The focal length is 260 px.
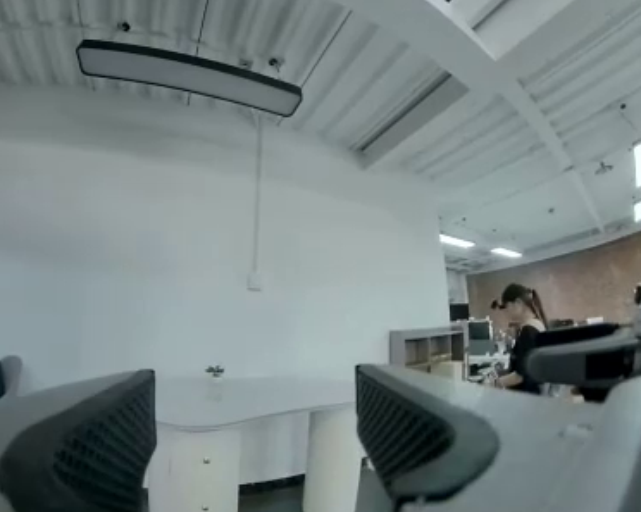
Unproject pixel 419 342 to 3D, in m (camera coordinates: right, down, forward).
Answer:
(0.796, 0.676, 2.052)

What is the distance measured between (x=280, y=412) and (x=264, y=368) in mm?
550

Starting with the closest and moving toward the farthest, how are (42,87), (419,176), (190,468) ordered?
(190,468), (42,87), (419,176)

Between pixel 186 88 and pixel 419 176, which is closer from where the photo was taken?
pixel 186 88

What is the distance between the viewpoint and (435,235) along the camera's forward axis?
263.3 centimetres

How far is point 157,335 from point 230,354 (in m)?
0.413

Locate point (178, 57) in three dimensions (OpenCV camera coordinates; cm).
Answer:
(-59.9, -91.2, 86.5)

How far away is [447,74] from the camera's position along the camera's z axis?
1.435m

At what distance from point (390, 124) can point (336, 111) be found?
0.465m

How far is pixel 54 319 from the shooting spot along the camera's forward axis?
861 millimetres

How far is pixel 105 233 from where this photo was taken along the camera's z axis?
1085mm

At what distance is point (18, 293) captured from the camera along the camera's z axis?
0.760m

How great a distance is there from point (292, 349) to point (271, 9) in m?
1.893

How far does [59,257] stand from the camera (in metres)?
0.921

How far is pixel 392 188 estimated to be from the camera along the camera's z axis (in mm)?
2415

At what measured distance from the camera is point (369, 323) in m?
1.932

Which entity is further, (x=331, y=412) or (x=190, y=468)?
(x=331, y=412)

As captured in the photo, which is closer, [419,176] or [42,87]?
[42,87]

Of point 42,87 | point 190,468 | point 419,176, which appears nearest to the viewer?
point 190,468

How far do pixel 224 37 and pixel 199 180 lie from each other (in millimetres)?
862

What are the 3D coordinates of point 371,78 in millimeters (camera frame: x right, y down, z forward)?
(370, -1104, 1468)

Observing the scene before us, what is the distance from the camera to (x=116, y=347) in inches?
40.28

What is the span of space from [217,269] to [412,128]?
5.367ft
